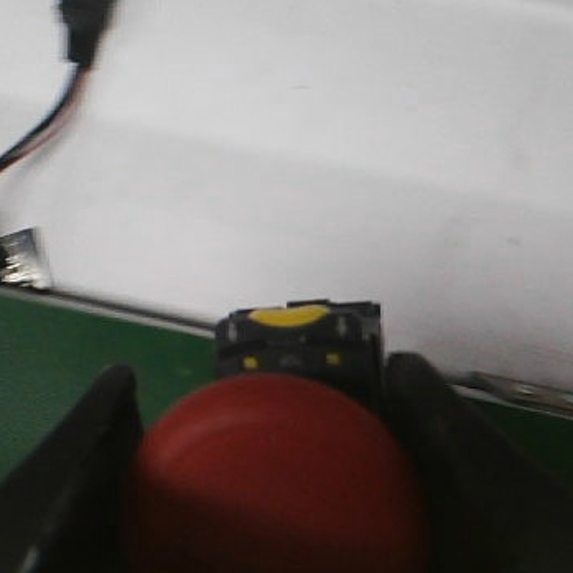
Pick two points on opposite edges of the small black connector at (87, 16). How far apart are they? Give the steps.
Real size ≈ 2.0 cm
Edge pixels: (60, 10), (108, 22)
Apparent size = √((108 − 60)² + (22 − 10)²) = 49 px
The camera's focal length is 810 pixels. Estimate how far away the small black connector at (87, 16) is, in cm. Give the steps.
Depth = focal length × real size / apparent size = 810 × 2.0 / 49 = 33.1 cm
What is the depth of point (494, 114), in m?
0.327
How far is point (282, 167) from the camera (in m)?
0.330
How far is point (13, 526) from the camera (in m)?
0.074
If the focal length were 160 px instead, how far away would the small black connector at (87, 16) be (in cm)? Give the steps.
Depth = focal length × real size / apparent size = 160 × 2.0 / 49 = 6.5 cm
